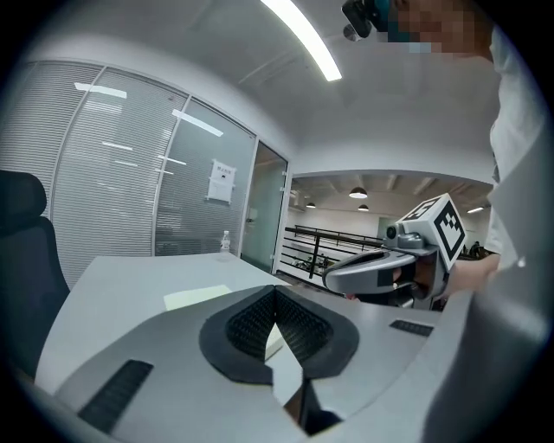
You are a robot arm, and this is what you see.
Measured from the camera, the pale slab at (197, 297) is 35.6 cm away.
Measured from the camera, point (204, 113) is 115.9 cm away.
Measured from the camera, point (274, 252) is 254.2 cm away.
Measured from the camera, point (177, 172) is 109.6 cm away.
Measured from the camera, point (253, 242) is 225.9 cm away.
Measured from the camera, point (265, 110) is 184.1 cm away.
